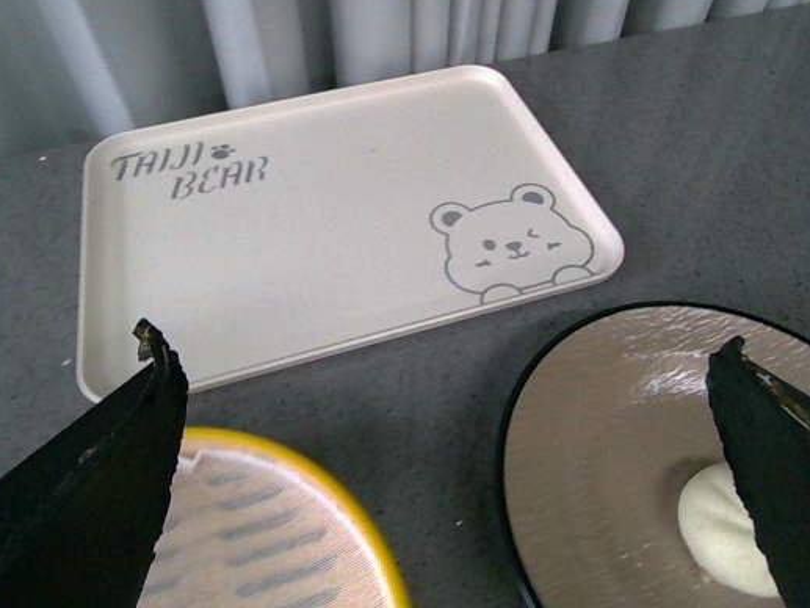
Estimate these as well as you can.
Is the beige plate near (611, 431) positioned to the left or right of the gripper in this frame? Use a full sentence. The beige plate near (611, 431) is positioned to the gripper's right.
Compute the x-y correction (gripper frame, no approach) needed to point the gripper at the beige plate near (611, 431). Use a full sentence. Aligning the claw with the beige plate near (611, 431) in the gripper's own frame takes 11.5 cm right and 19.2 cm down.
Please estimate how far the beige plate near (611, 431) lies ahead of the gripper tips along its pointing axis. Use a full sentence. The fingertips would draw even with the beige plate near (611, 431) after a forward move of 16.6 cm.
